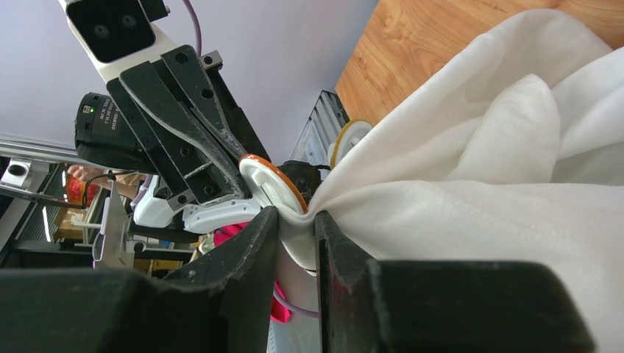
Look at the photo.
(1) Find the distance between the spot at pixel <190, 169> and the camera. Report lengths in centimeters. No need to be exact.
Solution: 21 centimeters
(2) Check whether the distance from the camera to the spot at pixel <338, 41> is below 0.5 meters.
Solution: no
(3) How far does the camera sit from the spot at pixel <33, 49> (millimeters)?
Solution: 539 millimeters
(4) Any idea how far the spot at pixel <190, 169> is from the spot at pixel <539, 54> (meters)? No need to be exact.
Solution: 0.26 meters
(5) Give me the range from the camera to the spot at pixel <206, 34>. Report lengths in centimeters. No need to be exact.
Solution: 59 centimeters
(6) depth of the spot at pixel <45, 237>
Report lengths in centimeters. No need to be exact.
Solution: 399 centimeters
